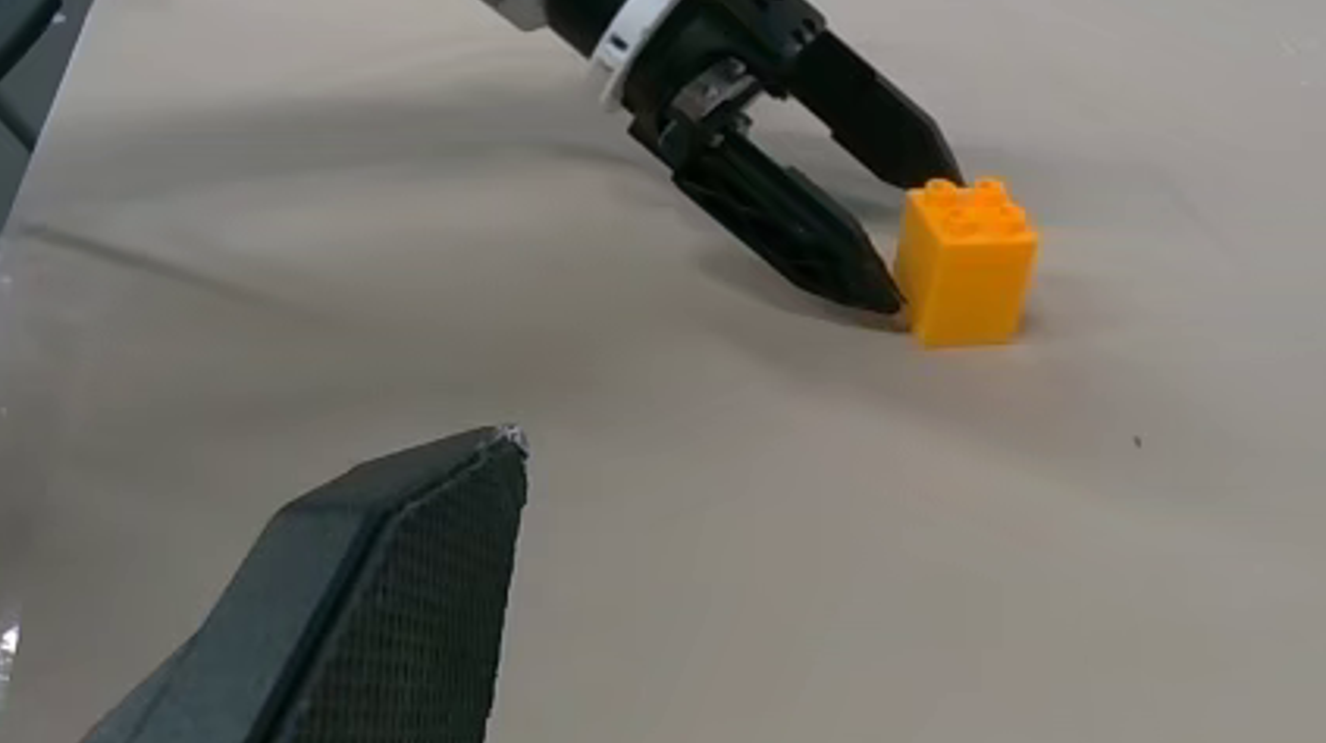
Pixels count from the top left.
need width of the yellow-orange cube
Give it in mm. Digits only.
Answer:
39
